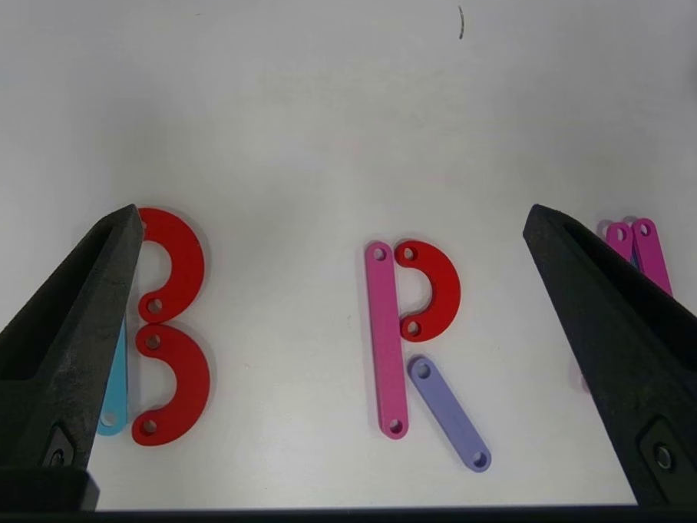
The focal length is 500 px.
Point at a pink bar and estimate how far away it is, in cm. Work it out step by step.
Position in the image: (381, 278)
Edge pixels: (377, 242), (395, 438)
Apparent size = √((395 − 377)² + (438 − 242)²) = 197 px
True size ≈ 13.1 cm
Depth = focal length × true size / apparent size = 500 × 13.1 / 197 = 33.2 cm
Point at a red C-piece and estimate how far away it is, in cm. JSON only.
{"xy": [424, 324], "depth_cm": 33.8}
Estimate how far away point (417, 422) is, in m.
0.33
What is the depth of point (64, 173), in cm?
31.5
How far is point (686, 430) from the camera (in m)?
0.07
